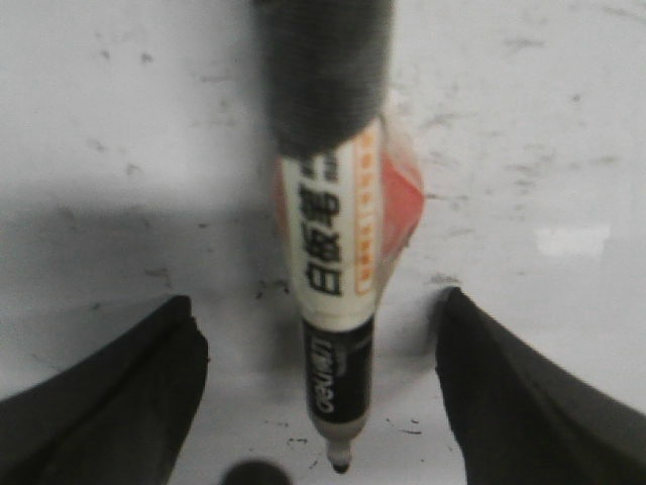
Tell me how far it is between the board seen at (526, 122) and the black-and-white marker seen at (333, 304). No need to be exact. I get 2 in.
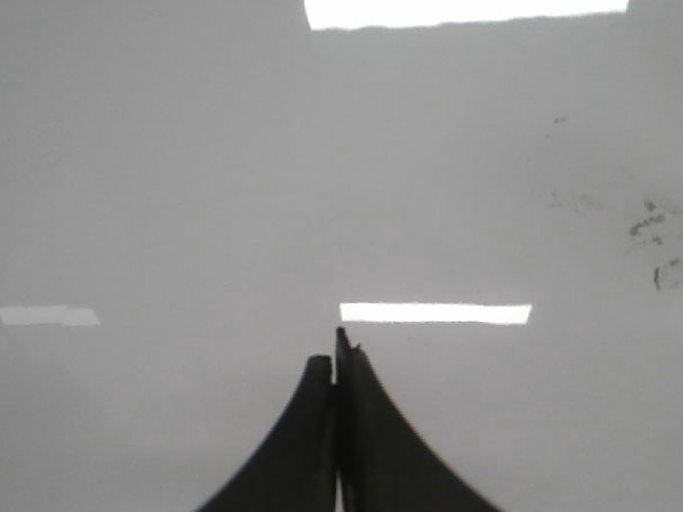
Tell me how far it is between the board seen at (140, 153) and the surface at (295, 438). No need to be exact. I get 15 in.
